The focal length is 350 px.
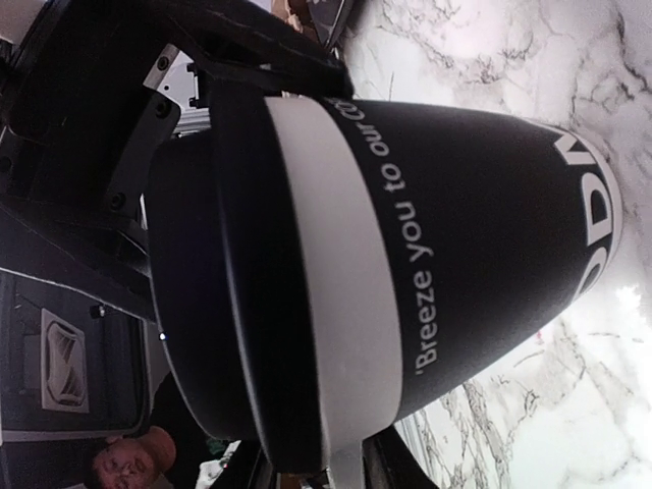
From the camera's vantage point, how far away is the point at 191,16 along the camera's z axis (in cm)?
7.1

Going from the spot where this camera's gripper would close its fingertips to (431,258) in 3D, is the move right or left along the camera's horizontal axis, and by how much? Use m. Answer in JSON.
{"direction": "right", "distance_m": 0.017}

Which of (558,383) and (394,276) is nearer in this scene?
(394,276)

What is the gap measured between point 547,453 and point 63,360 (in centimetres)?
367.5

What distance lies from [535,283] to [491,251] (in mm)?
18

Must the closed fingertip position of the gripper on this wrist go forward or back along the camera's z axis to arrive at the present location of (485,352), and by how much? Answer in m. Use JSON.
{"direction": "back", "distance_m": 0.028}

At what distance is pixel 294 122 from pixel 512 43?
122mm

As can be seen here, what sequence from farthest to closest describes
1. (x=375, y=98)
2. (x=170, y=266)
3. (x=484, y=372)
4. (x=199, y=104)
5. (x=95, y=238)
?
(x=199, y=104) > (x=375, y=98) > (x=484, y=372) > (x=95, y=238) > (x=170, y=266)

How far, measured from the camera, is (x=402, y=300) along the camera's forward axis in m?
0.053

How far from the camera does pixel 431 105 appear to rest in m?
0.077

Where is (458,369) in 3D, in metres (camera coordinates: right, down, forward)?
(0.028, 0.025, 0.063)

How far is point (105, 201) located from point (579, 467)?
217 millimetres

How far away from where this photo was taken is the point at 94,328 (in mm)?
3020

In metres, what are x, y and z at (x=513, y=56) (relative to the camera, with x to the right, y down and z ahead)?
(0.082, -0.077, 0.116)

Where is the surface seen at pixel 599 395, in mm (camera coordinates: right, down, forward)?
(104, 57, 92)

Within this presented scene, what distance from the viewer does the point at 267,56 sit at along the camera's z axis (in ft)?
0.239

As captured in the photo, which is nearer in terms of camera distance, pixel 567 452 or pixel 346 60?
pixel 567 452

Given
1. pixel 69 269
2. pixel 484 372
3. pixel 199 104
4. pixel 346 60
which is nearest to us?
pixel 69 269

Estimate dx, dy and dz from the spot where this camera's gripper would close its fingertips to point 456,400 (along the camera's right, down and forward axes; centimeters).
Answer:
(8.4, 4.5, 9.5)

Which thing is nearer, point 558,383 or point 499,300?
point 499,300

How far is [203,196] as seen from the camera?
2.04 inches

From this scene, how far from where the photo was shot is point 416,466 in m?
0.061

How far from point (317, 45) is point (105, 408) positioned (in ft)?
13.151

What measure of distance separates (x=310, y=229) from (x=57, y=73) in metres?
0.093

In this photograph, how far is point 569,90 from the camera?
94 mm

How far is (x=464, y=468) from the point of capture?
0.589 feet

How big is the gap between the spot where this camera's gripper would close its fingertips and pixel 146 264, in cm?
7.4
